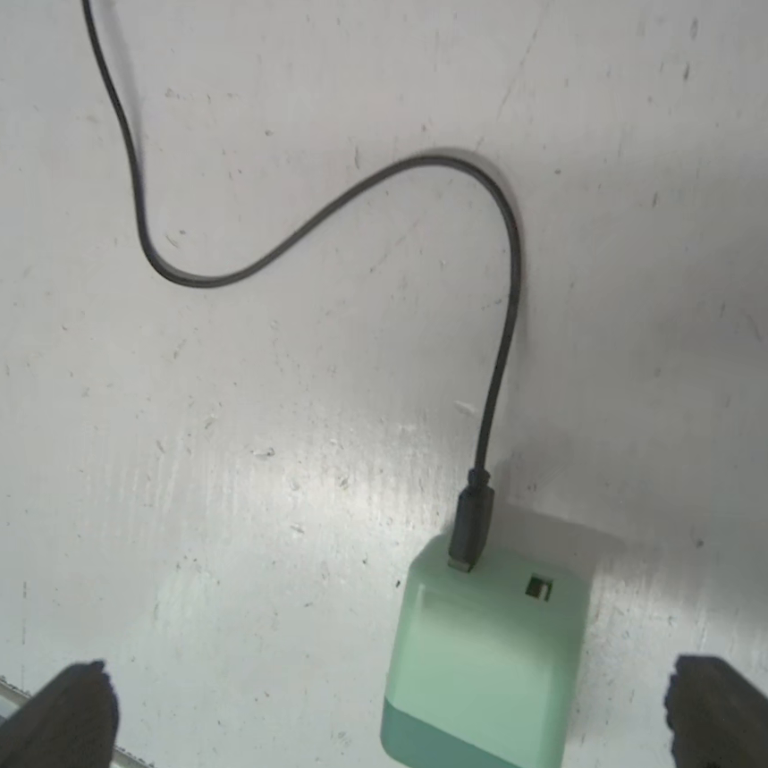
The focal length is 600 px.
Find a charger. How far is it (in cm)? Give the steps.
Pixel: (478, 679)
Edges: (392, 656), (576, 693)
Size in pixels = sqrt((576 - 392)^2 + (693 - 656)^2) = 188 px
Actual size: about 3.8 cm
Distance = focal length * actual size / size in pixels = 600 * 3.8 / 188 = 12.1 cm
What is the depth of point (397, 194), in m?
0.15
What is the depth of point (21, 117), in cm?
20.1
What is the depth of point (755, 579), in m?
0.13
